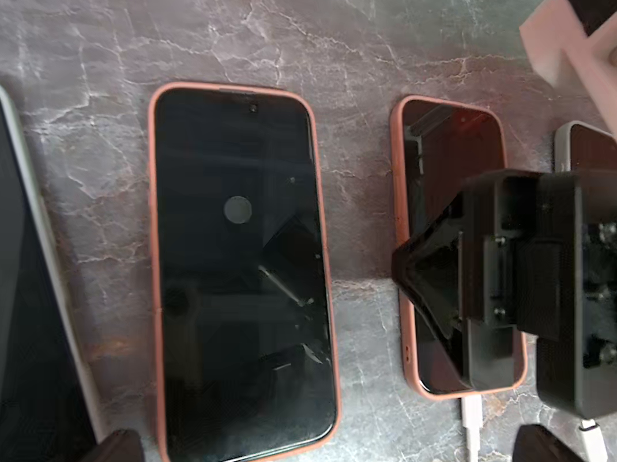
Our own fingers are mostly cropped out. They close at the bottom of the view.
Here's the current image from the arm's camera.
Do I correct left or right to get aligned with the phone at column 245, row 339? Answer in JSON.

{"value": "left"}

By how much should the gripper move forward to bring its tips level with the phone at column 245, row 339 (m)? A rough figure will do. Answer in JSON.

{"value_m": 0.06}

